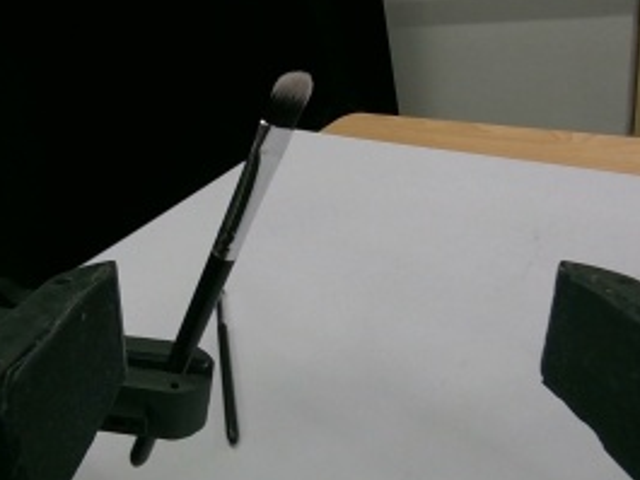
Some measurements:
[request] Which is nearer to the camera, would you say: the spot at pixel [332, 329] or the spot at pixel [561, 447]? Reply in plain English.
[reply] The spot at pixel [561, 447] is nearer the lens.
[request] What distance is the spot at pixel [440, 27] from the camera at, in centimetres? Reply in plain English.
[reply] Somewhere near 160.8 cm.
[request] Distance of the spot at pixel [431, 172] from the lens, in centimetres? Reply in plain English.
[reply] Around 48.6 cm.
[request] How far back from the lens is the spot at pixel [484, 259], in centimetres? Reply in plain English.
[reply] It's 36.9 cm away.
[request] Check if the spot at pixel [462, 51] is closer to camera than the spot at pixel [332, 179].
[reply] no
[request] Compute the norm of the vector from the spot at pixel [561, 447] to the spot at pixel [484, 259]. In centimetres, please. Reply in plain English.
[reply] It's about 14.8 cm.
